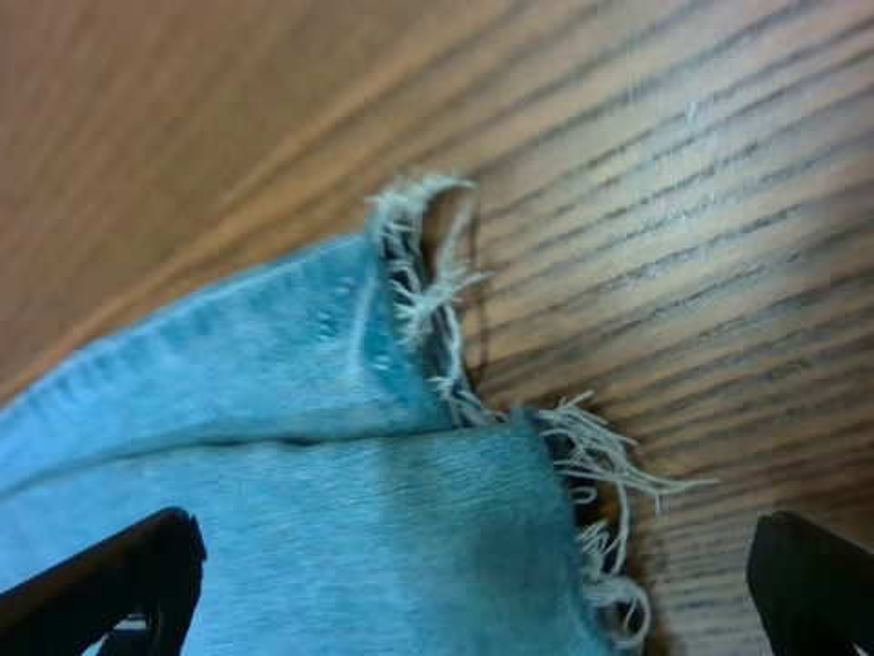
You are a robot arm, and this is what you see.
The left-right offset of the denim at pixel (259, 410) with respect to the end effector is 64 millimetres to the left.
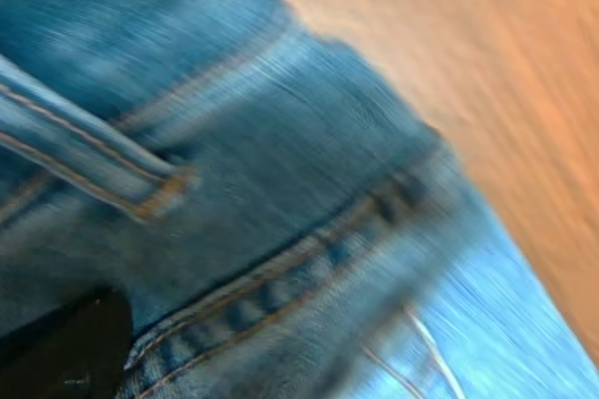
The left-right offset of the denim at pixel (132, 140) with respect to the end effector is 47 millimetres to the left.
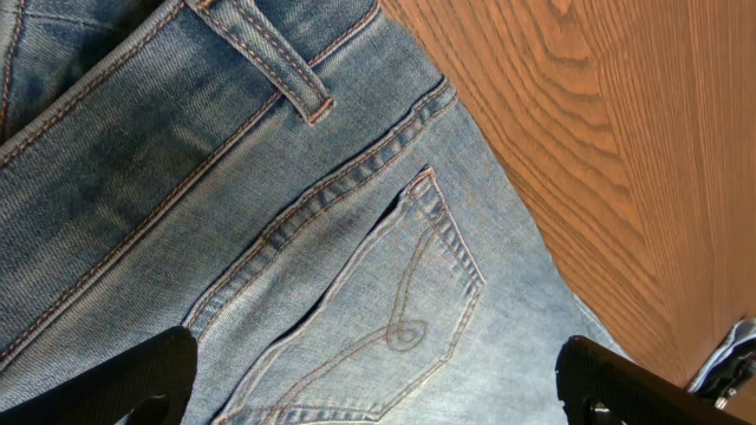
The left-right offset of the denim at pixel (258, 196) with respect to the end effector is 48 millimetres to the left.
